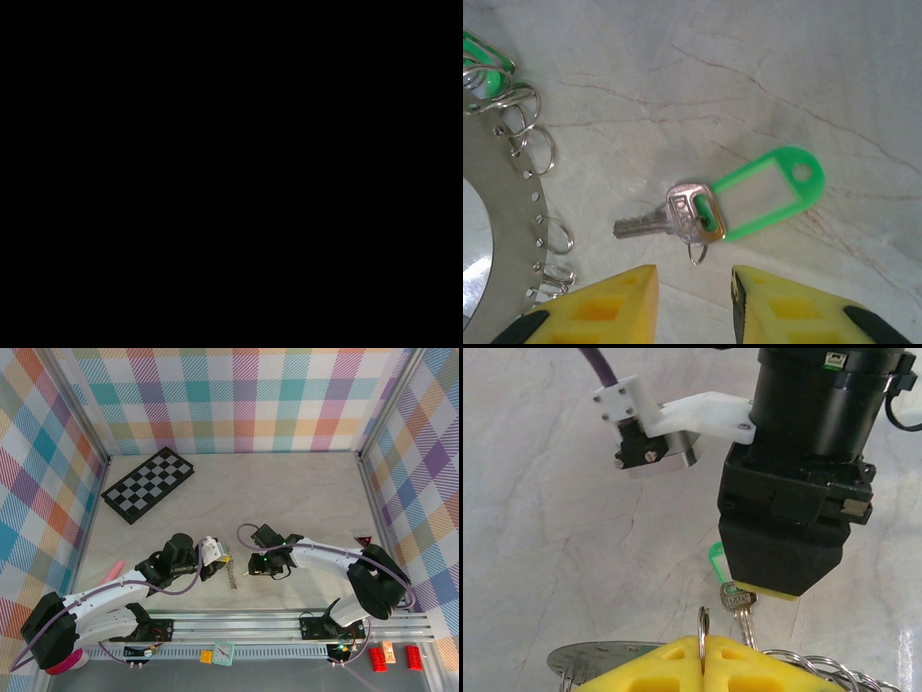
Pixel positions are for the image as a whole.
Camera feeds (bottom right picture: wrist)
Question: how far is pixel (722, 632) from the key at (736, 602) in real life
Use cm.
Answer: Best guess: 2.2cm.

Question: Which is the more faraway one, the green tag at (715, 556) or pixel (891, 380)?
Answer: The green tag at (715, 556) lies farther out.

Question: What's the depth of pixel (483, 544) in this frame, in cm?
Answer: Estimated at 29.7cm.

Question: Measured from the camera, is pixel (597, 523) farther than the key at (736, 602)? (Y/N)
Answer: Y

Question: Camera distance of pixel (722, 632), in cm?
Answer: Somewhere near 23.6cm.

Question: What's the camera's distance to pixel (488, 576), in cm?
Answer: I'd say 27.8cm.

